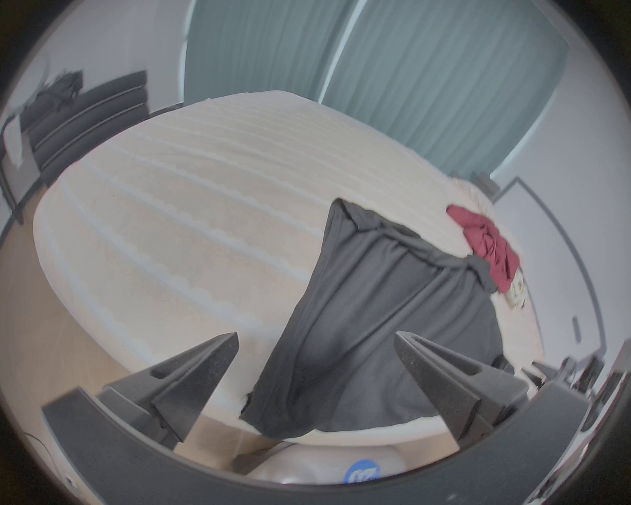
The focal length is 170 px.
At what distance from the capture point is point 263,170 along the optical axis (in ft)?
0.981

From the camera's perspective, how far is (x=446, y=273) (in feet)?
1.007

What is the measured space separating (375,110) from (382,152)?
0.907 m

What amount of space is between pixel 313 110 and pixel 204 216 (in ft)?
2.876

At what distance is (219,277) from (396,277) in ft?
0.812

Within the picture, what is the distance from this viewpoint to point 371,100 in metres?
1.068

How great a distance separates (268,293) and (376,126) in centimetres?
165.7

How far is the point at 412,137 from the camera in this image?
3.932 feet

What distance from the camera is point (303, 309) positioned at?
0.582ft

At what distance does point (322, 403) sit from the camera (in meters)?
0.127

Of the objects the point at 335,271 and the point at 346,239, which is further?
the point at 346,239

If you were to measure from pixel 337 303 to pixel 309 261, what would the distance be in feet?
0.215

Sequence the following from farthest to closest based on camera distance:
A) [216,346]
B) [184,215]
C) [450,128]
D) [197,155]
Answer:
[450,128]
[197,155]
[184,215]
[216,346]

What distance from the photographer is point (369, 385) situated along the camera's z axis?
0.490ft

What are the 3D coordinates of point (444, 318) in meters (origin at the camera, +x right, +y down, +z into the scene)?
(0.228, 0.117, 0.242)

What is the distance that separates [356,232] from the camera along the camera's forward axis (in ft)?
0.903

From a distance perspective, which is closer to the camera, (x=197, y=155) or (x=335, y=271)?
(x=335, y=271)

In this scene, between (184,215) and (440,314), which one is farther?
(440,314)

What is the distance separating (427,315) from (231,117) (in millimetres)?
705

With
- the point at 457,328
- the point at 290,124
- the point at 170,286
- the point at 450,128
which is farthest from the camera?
the point at 450,128

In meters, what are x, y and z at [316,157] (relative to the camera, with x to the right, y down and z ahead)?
(0.005, -0.241, 0.399)

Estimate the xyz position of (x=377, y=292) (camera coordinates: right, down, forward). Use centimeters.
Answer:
(8.6, 5.6, 22.4)

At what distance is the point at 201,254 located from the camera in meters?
0.176
